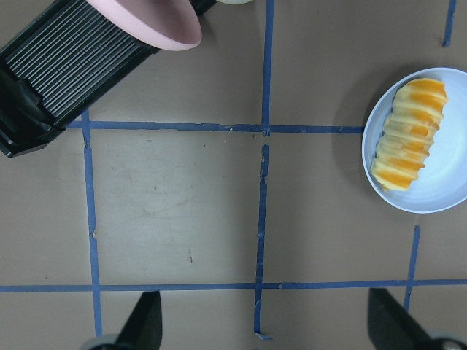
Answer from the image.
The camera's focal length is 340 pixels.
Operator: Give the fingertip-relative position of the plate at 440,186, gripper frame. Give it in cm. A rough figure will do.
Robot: right: 29 centimetres, then up: 0 centimetres, then forward: 34 centimetres
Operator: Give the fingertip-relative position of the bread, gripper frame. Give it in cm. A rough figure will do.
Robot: right: 21 centimetres, then up: 9 centimetres, then forward: 29 centimetres
